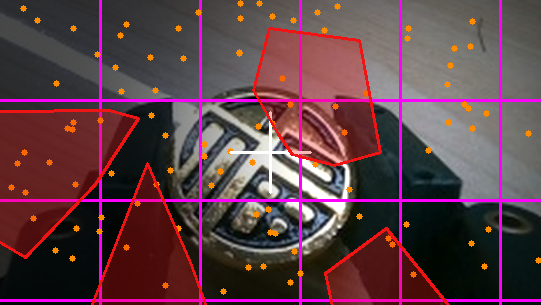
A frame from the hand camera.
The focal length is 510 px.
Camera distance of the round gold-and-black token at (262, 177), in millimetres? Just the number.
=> 82
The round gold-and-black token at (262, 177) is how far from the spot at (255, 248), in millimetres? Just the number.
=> 11
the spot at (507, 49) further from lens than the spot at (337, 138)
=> yes
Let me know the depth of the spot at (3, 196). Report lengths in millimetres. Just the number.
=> 110
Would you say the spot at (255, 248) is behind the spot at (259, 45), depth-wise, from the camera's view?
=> no
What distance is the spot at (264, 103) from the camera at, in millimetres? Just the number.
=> 86
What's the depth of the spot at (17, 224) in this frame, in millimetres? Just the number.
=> 108
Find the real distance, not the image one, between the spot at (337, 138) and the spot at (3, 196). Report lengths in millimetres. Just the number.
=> 77
